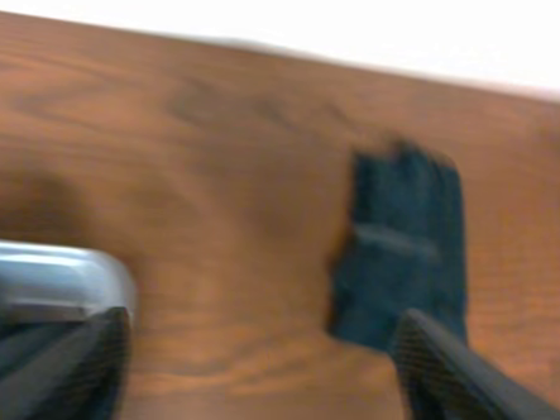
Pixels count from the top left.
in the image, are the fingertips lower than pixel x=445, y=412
No.
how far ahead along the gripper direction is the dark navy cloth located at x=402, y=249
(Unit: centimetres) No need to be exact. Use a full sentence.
Along where the gripper points, the separation between its tips and the dark navy cloth located at x=402, y=249 is 28 centimetres.
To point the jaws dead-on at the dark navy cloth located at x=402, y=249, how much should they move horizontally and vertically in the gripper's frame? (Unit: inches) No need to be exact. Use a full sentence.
Aligning the claw with the dark navy cloth located at x=402, y=249 in the gripper frame takes 5 inches to the right and 6 inches down.
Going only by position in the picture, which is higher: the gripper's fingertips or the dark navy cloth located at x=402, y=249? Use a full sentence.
The dark navy cloth located at x=402, y=249 is higher in the picture.
